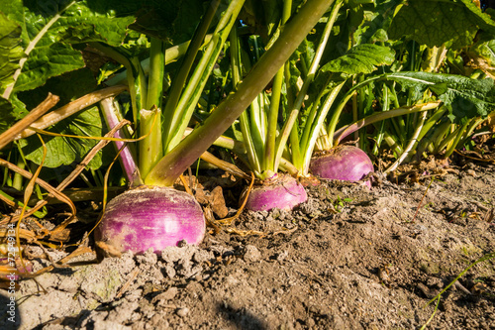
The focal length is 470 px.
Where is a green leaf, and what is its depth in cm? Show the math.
Location: (67, 145)
Edges: (27, 158), (102, 127)
Size in the image = sqrt((102 - 27)^2 + (158 - 127)^2) = 81 px
Real size: about 8.2 cm
Depth = focal length * real size / size in the image = 470 * 8.2 / 81 = 47.6 cm
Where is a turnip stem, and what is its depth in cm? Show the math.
Location: (381, 117)
Edges: (334, 135), (439, 101)
Size in the image = sqrt((439 - 334)^2 + (135 - 101)^2) = 110 px
Real size: about 15.7 cm
Depth = focal length * real size / size in the image = 470 * 15.7 / 110 = 67.1 cm
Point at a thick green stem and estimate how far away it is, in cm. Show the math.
Location: (244, 116)
Edges: (232, 29), (255, 173)
Size in the image = sqrt((255 - 232)^2 + (173 - 29)^2) = 146 px
Real size: about 17.0 cm
Depth = focal length * real size / size in the image = 470 * 17.0 / 146 = 54.7 cm
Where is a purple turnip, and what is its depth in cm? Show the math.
Location: (150, 221)
Edges: (98, 228), (202, 213)
Size in the image = sqrt((202 - 98)^2 + (228 - 213)^2) = 105 px
Real size: about 9.2 cm
Depth = focal length * real size / size in the image = 470 * 9.2 / 105 = 41.2 cm
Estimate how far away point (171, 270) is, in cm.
38.4
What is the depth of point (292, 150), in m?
0.588
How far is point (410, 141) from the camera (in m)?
0.751
